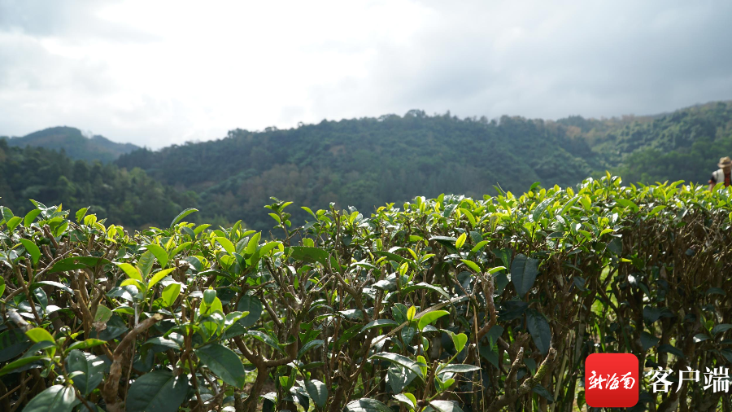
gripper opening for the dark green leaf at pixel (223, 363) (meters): 0.04
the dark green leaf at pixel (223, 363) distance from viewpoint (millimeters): 658
